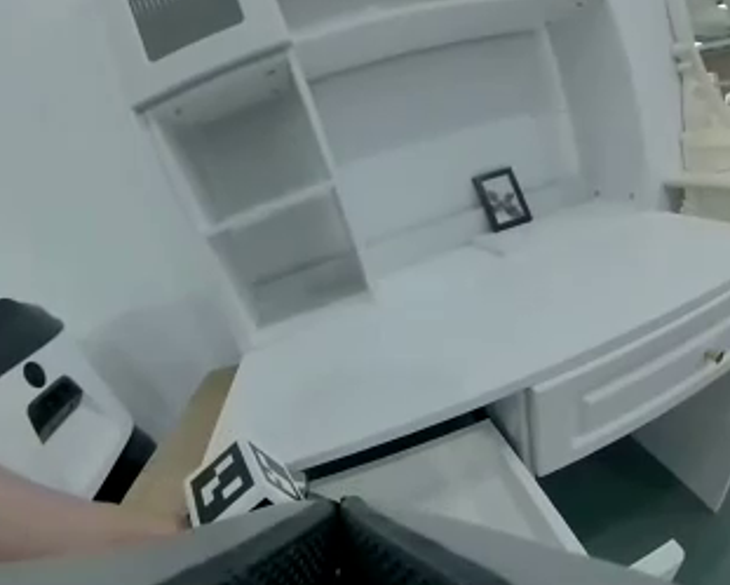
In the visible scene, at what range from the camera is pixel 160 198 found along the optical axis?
2.638ft

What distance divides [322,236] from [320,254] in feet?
0.159

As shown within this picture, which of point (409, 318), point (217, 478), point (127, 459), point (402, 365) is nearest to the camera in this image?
point (217, 478)

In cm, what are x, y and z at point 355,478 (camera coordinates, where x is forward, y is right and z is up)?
(47.5, -1.1, -26.9)

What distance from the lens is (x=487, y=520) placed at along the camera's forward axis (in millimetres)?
415

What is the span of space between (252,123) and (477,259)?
2.017 ft

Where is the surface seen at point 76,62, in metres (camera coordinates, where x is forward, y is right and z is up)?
(0.666, -0.723, 0.612)

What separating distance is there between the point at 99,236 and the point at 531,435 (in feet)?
3.435

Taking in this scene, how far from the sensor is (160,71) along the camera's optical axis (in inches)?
20.26

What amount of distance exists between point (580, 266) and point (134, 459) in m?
1.071

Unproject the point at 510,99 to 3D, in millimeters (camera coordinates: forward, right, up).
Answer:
(883, 397, 524)

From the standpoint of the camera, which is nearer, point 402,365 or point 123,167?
point 402,365

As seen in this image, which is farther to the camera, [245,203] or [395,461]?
[245,203]

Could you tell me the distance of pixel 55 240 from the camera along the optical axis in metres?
0.776

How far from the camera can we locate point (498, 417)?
0.476 metres

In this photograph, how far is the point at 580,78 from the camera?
80.8 centimetres

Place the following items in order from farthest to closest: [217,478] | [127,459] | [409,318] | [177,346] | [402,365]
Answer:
[177,346] → [127,459] → [409,318] → [402,365] → [217,478]

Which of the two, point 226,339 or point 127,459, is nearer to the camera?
point 127,459

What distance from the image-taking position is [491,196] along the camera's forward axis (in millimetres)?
919

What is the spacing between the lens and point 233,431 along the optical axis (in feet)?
1.454

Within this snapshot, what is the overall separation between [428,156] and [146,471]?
0.955 meters

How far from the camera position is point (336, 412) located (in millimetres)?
415

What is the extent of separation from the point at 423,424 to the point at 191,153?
28.07 inches
